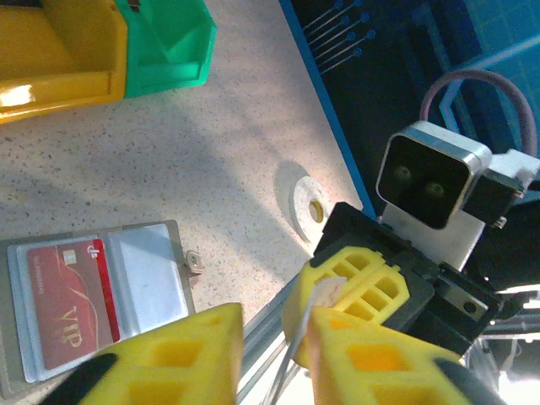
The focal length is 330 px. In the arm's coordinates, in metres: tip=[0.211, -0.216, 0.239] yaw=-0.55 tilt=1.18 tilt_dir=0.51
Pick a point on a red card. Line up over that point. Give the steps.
Red card: pixel (63, 297)
Going straight down, the gripper lands at: (31, 345)
Offset right in the image ≈ 0.010 m
Offset up in the image ≈ 0.035 m
Image right, in the arm's axes = (cos(yaw), sin(yaw)) = (cos(-0.55), sin(-0.55)) = (0.853, -0.523)
Image up, in the arm's axes = (-sin(yaw), cos(yaw)) = (0.523, 0.853)
Move = offset right * image right + offset up * image up = 0.010 * (0.853, -0.523) + 0.035 * (0.523, 0.853) = (0.027, 0.025) m
Target = tip + move = (0.211, -0.216) + (0.027, 0.025) = (0.238, -0.191) m
Distance to move = sqrt(0.027^2 + 0.025^2) = 0.037 m
Lined up to begin with (within 0.02 m)? 0.037 >= 0.02, so no
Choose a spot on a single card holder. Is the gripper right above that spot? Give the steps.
Single card holder: pixel (150, 274)
Going straight down, the gripper lands at: (31, 345)
Offset right in the image ≈ 0.077 m
Offset up in the image ≈ 0.065 m
Image right, in the arm's axes = (cos(yaw), sin(yaw)) = (cos(-0.55), sin(-0.55)) = (0.853, -0.523)
Image up, in the arm's axes = (-sin(yaw), cos(yaw)) = (0.523, 0.853)
Move = offset right * image right + offset up * image up = 0.077 * (0.853, -0.523) + 0.065 * (0.523, 0.853) = (0.100, 0.015) m
Target = tip + move = (0.211, -0.216) + (0.100, 0.015) = (0.311, -0.201) m
Distance to move = sqrt(0.100^2 + 0.015^2) = 0.101 m
Lined up (within 0.02 m)? 0.101 >= 0.02, so no
